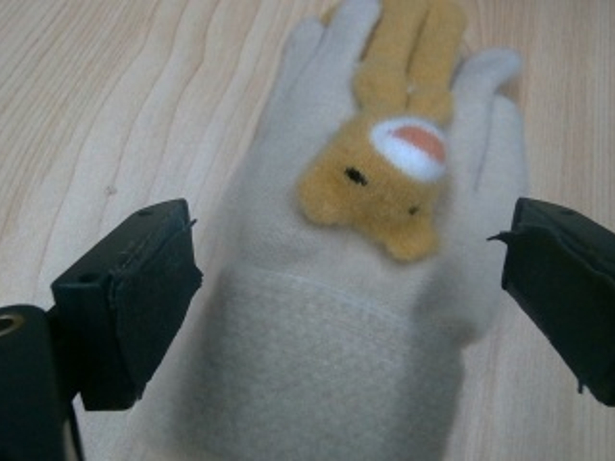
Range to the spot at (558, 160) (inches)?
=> 7.0 inches or so.
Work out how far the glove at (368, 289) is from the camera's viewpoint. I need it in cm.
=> The glove at (368, 289) sits about 10.7 centimeters away.
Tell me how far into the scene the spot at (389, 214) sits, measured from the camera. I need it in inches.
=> 4.2 inches, roughly.
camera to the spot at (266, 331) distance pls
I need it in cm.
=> Around 10.1 centimeters.
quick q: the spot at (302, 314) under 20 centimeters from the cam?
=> Yep.
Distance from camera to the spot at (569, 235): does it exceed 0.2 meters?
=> Nope.
